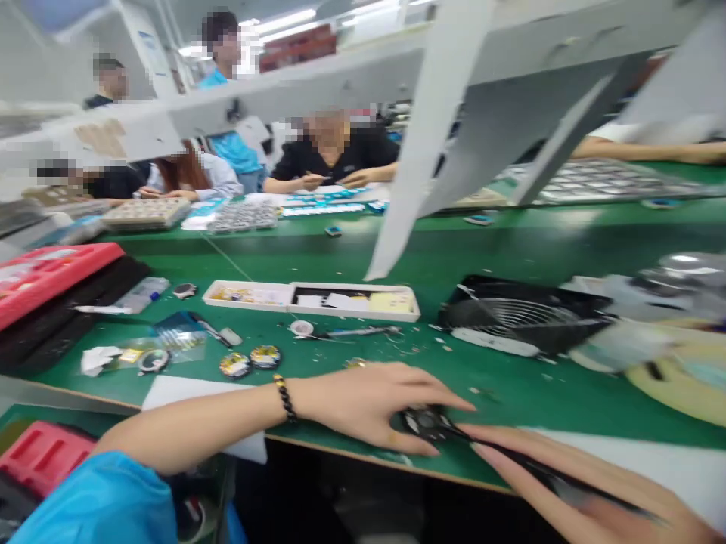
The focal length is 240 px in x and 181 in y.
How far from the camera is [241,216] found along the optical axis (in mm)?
747

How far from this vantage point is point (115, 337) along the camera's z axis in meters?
0.30

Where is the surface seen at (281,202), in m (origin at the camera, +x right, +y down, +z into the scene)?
(-0.286, -0.355, 0.861)

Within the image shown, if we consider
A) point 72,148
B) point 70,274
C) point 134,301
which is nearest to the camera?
point 72,148

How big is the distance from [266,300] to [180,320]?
18.0 cm

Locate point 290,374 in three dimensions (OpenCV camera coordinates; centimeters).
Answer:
(-9.4, 19.1, 32.1)

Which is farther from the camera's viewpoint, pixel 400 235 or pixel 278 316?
pixel 278 316

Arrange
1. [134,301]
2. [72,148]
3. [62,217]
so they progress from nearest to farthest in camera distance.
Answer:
1. [72,148]
2. [134,301]
3. [62,217]

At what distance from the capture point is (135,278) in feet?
1.34

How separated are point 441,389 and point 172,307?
1.510 ft

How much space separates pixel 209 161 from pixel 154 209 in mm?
455

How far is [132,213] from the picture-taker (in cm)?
65.6

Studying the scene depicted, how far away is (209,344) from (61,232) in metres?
0.89

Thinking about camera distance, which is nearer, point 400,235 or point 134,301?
point 400,235

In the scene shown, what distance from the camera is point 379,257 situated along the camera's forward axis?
326mm

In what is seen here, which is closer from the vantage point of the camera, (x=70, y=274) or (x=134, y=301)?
(x=70, y=274)

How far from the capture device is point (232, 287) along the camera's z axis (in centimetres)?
44.9

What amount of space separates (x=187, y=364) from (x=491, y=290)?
44.2cm

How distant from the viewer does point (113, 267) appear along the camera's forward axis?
374mm

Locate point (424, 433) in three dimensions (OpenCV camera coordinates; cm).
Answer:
(5.8, 22.9, 30.6)

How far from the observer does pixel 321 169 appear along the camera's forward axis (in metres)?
1.03

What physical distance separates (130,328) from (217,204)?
77.2 centimetres

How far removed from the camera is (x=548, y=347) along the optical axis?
405 mm
